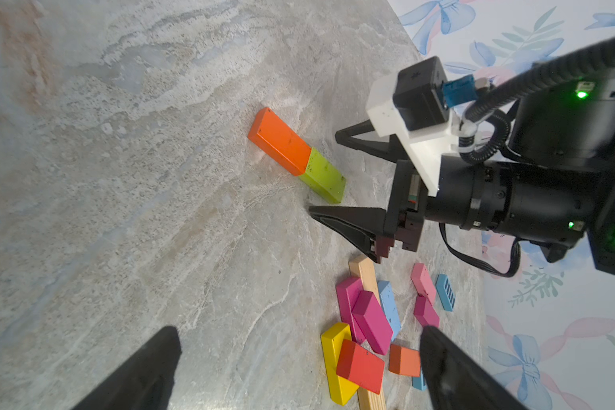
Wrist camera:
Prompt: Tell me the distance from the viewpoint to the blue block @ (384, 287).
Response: around 0.33m

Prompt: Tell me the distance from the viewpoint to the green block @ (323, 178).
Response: around 0.27m

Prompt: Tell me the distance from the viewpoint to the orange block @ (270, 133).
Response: around 0.23m

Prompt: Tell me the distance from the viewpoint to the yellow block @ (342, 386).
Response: around 0.25m

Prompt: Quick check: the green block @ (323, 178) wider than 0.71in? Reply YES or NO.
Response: YES

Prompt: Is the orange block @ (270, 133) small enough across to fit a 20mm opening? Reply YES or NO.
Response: NO

